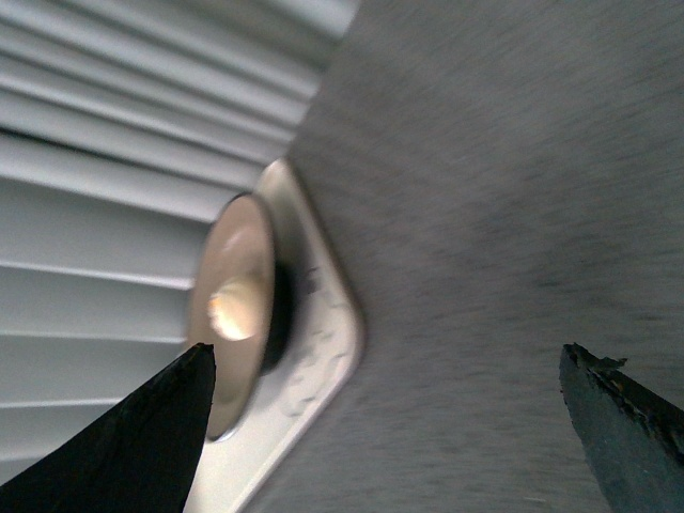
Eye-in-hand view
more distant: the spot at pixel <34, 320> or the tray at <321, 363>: The spot at pixel <34, 320>.
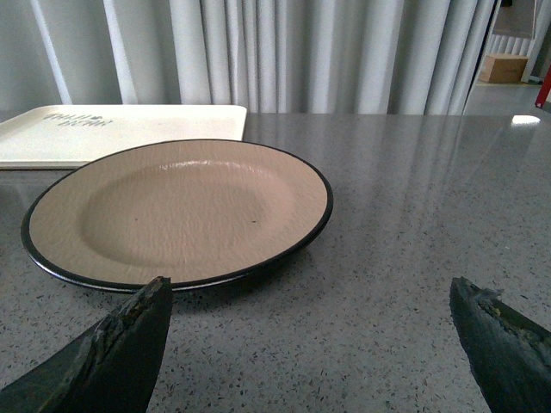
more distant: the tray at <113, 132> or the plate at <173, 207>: The tray.
